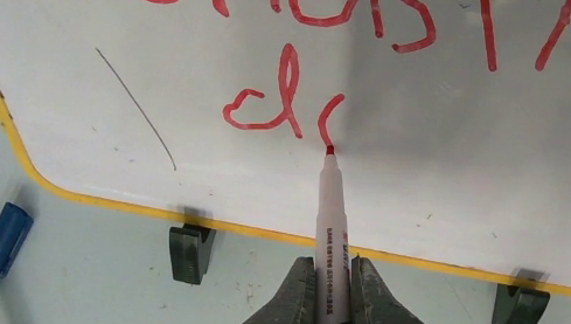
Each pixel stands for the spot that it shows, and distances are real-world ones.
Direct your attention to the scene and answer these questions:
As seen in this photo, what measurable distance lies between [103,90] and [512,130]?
15.4 cm

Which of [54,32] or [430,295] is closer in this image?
[54,32]

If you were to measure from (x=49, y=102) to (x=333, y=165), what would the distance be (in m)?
0.116

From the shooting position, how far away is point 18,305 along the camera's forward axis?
0.267m

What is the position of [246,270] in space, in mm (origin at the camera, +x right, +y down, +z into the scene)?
(-19, 55, 254)

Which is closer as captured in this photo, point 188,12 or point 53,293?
point 188,12

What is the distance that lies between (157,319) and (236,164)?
0.100 meters

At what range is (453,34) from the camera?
6.28 inches

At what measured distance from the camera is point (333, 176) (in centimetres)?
17.3

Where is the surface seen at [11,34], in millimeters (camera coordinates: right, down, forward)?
(-97, -44, 194)

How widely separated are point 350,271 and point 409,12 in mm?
82

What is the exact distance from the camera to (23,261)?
27.0cm

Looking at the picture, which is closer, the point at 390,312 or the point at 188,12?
the point at 390,312

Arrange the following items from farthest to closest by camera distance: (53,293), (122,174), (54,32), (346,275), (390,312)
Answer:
(53,293) > (122,174) > (54,32) > (346,275) > (390,312)

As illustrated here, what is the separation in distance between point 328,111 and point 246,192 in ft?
0.193

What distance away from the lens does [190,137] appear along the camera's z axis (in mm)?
210

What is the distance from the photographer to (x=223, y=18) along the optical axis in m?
0.173

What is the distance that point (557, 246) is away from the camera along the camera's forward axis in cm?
20.9

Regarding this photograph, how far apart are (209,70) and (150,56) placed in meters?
0.021

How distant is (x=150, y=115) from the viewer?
0.207 m

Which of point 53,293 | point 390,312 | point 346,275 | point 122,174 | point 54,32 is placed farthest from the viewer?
point 53,293

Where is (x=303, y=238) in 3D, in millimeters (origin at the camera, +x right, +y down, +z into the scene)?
(9, 37, 240)

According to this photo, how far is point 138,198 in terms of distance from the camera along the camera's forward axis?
0.241 m
